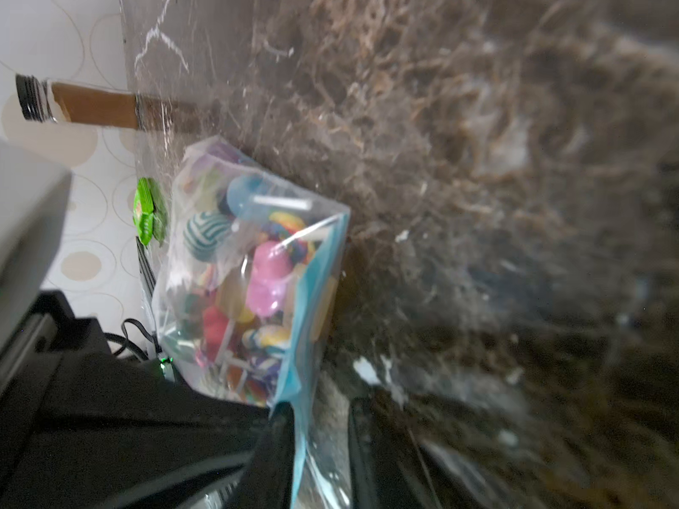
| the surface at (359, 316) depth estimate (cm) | 9.2 |
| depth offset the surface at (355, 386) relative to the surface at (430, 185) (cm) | 3.0 |
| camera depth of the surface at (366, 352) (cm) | 9.1 |
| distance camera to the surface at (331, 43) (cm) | 8.4 |
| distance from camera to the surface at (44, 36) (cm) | 35.8 |
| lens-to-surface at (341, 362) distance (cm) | 10.2 |
